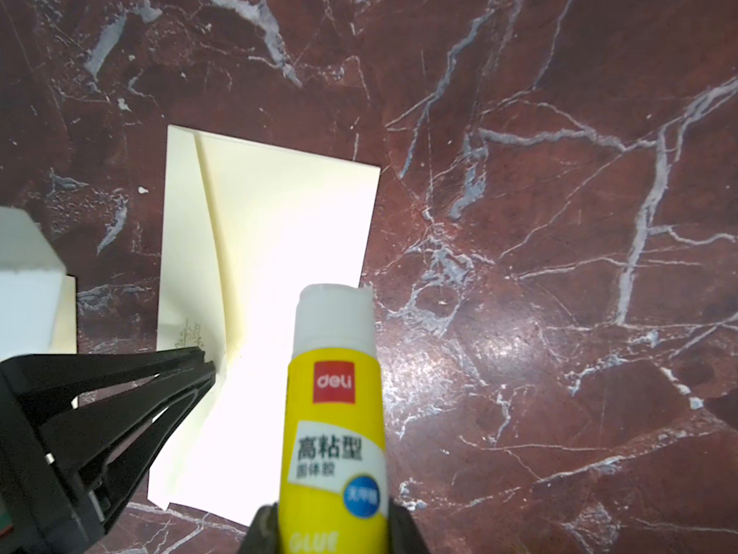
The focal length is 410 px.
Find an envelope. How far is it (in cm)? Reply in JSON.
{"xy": [264, 208], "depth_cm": 21.2}
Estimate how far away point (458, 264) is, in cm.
20.4
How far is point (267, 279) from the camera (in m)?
0.222
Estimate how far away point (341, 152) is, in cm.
19.9
